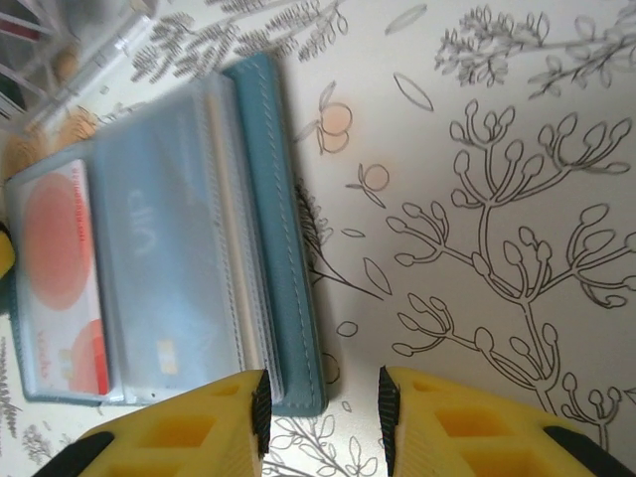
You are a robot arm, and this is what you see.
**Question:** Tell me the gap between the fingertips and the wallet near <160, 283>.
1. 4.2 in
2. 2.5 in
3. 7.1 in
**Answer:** 2

